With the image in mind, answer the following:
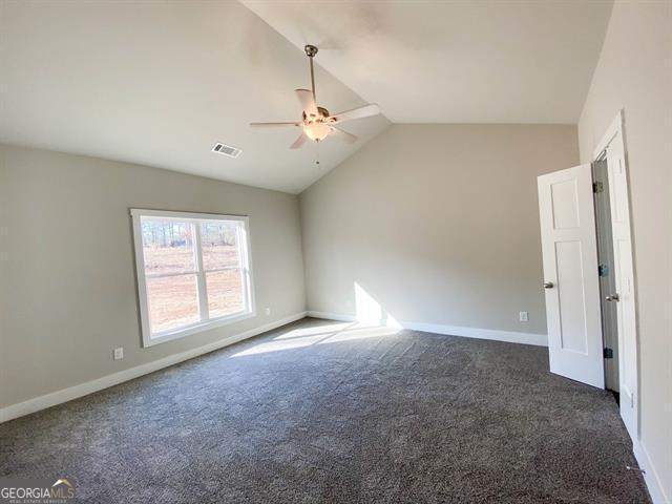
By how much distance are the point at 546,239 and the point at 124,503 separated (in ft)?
13.0

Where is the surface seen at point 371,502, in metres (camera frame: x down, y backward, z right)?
(1.40, -1.79, 0.20)

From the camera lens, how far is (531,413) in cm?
258

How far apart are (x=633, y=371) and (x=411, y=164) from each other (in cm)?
368

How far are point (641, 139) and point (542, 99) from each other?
1853 millimetres

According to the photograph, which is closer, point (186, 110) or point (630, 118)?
point (630, 118)

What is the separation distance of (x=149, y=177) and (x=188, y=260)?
1220 mm

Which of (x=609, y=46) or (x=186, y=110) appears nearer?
(x=609, y=46)

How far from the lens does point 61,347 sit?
10.7 feet

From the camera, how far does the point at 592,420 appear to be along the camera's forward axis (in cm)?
242

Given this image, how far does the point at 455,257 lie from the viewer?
4.67 meters

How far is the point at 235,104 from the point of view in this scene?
3.43 m

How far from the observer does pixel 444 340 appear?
4523 millimetres

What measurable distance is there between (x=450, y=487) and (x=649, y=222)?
1.78 metres

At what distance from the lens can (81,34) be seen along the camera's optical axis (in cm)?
219

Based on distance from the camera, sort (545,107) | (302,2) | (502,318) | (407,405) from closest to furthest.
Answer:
1. (302,2)
2. (407,405)
3. (545,107)
4. (502,318)

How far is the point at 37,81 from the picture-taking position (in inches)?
96.4

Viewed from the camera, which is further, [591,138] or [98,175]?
[98,175]

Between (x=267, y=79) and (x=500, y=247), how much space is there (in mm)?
3548

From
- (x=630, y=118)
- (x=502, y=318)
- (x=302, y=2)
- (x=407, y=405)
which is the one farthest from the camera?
(x=502, y=318)

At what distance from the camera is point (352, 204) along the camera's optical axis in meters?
5.64

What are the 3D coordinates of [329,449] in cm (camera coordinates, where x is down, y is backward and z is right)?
(141, -228, -5)

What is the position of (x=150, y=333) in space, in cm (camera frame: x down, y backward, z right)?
(102, -401, -233)
